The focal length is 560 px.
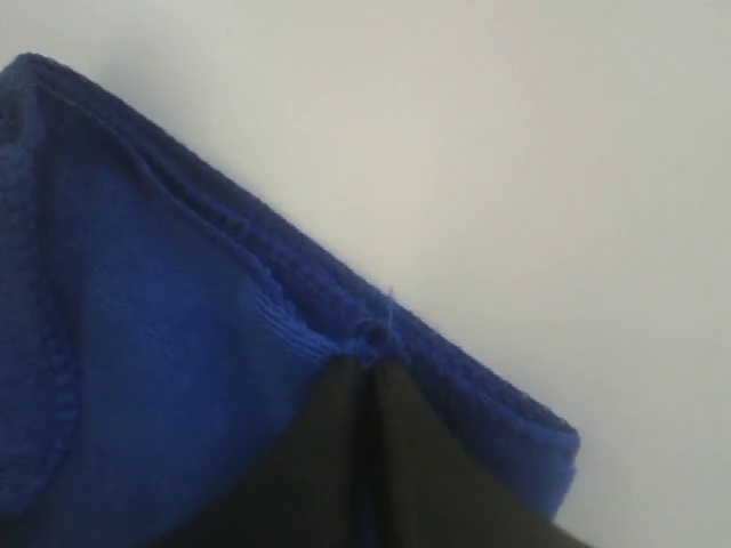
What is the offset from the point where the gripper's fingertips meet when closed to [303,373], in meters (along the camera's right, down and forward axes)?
(-0.013, -0.004, 0.008)

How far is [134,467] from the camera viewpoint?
13.9 cm

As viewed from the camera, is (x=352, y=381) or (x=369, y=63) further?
(x=369, y=63)

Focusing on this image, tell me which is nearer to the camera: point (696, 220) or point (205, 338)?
point (696, 220)

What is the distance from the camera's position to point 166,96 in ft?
0.52

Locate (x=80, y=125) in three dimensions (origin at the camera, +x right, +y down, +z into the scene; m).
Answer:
(-0.074, -0.033, 0.148)

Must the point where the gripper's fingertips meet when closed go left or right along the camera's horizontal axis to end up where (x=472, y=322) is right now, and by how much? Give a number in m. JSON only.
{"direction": "right", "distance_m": 0.025}

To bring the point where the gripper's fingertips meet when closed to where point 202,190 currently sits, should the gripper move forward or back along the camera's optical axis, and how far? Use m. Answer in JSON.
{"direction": "forward", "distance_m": 0.025}

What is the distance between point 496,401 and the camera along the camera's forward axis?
116mm

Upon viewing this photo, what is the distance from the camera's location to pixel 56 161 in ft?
0.48

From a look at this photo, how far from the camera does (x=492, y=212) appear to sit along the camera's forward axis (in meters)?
0.13

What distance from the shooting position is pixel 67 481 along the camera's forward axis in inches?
5.60

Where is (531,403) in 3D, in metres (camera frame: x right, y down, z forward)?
(0.035, 0.032, 0.118)

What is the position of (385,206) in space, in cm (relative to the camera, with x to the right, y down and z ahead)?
(0.5, -1.1, 13.5)

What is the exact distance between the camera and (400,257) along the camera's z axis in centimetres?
13.3

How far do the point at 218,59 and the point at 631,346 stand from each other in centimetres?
12.4

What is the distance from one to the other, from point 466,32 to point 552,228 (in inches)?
1.98

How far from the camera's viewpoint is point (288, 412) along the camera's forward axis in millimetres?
129

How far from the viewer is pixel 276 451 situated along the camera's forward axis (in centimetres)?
8.0

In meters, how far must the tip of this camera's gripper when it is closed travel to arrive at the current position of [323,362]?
0.01

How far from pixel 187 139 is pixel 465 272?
0.09 metres

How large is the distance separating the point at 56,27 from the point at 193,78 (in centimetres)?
5.5

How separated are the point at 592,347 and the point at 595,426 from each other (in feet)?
0.05

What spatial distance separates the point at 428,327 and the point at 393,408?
0.04 meters
